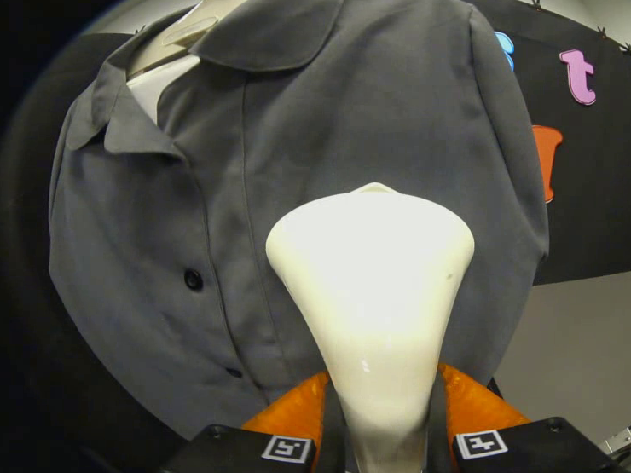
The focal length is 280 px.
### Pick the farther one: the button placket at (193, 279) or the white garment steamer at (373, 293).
Looking at the button placket at (193, 279) and the white garment steamer at (373, 293), the one further back is the button placket.

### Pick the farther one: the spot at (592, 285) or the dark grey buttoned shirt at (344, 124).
Looking at the spot at (592, 285) and the dark grey buttoned shirt at (344, 124), the one further back is the spot at (592, 285).

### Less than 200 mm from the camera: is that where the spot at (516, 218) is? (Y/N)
Y

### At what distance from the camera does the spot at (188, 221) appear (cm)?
The spot at (188, 221) is at a depth of 17.1 cm.

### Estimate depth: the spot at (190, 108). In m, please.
From where the picture was taken, the spot at (190, 108) is about 0.141 m away.

